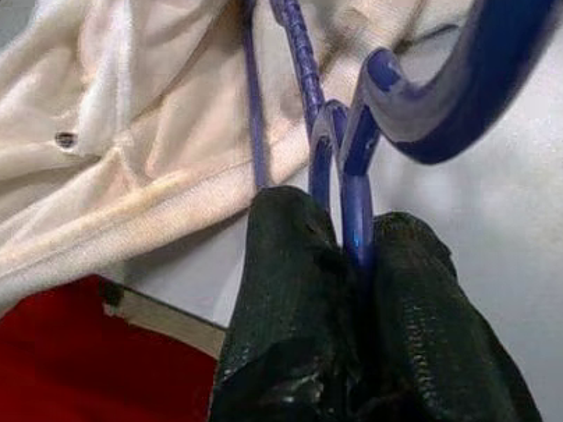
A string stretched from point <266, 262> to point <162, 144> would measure 0.16 m.
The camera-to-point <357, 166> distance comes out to 0.09 m.
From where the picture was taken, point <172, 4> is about 0.21 m away.
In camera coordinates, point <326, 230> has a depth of 0.08 m.
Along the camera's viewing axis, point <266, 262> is 0.07 m out.
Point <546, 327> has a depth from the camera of 0.13 m.
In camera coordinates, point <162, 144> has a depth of 0.22 m.
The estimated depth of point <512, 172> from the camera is 0.15 m.
